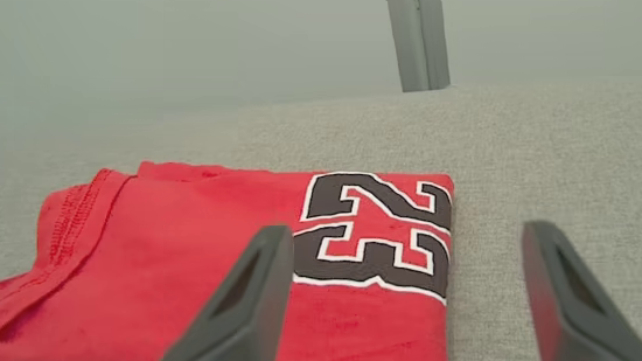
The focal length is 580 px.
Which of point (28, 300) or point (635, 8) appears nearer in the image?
point (28, 300)

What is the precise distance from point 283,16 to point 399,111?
41.5 centimetres

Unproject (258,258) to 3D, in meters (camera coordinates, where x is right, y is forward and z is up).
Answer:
(-0.010, 0.099, -0.013)

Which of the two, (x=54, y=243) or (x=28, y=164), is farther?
(x=28, y=164)

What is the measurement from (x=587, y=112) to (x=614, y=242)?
0.506 feet

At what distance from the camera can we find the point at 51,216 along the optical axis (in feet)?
1.052

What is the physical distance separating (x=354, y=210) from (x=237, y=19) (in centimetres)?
62.6

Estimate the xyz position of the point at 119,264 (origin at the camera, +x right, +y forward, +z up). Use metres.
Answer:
(-0.093, 0.279, -0.039)

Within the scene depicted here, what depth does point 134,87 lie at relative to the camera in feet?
3.124

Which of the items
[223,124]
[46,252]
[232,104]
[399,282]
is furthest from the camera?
[232,104]

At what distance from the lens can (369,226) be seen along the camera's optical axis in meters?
0.267

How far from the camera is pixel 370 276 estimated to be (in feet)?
0.781

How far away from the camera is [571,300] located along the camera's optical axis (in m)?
0.084

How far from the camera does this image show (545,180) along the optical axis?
12.58 inches

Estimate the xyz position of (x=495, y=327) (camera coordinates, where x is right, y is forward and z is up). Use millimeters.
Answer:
(75, 239, -63)

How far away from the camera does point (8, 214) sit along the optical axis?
0.440 metres

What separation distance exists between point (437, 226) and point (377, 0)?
56.2 centimetres

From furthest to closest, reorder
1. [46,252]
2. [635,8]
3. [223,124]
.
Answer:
[635,8] > [223,124] > [46,252]

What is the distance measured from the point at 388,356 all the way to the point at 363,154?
202 mm

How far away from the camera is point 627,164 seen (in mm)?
318

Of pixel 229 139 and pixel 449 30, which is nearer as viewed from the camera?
pixel 229 139

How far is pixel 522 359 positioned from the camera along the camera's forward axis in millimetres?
223

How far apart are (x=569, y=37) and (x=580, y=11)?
1.45 inches
